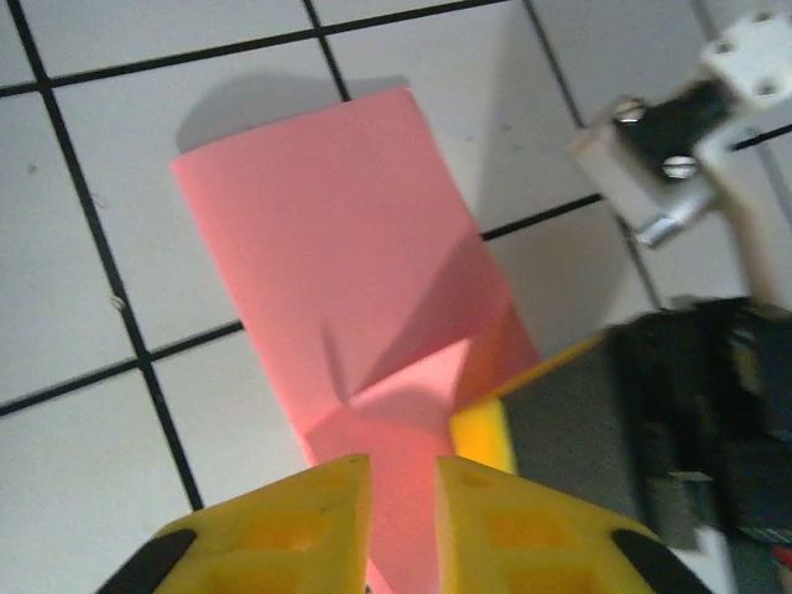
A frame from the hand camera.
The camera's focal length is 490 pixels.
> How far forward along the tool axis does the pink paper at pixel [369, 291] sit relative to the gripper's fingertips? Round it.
10 centimeters
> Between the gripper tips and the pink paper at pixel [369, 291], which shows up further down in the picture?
The gripper tips
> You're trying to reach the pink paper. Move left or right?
Left
